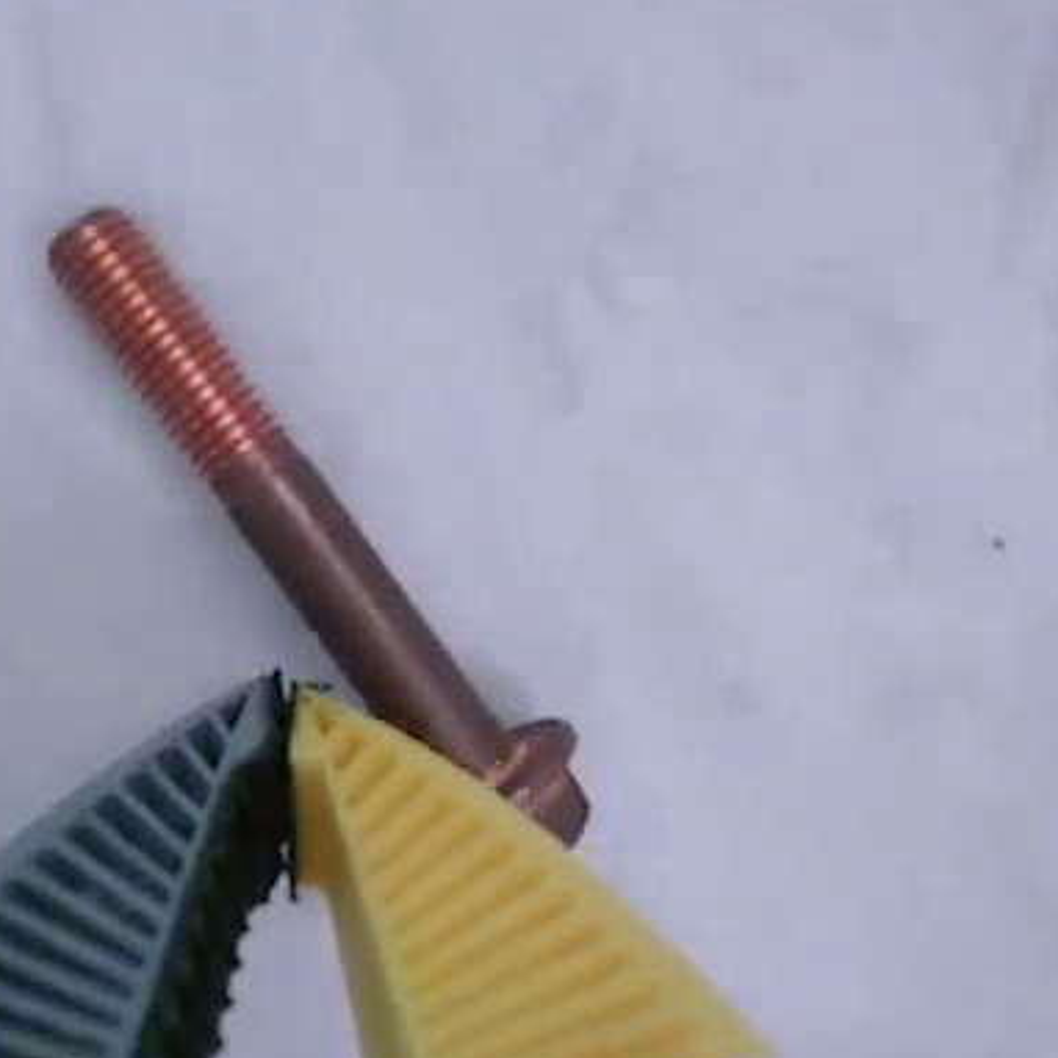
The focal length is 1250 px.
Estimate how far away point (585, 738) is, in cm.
13.2
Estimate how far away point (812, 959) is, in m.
0.135
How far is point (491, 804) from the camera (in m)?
0.105
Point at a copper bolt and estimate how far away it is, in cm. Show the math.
Position in the image: (281, 499)
Edge pixels: (55, 236), (574, 841)
Size in pixels = √((574 − 55)² + (841 − 236)²) = 797 px
True size ≈ 8.0 cm
Depth = focal length × true size ÷ size in pixels = 1250 × 8.0 ÷ 797 = 12.5 cm
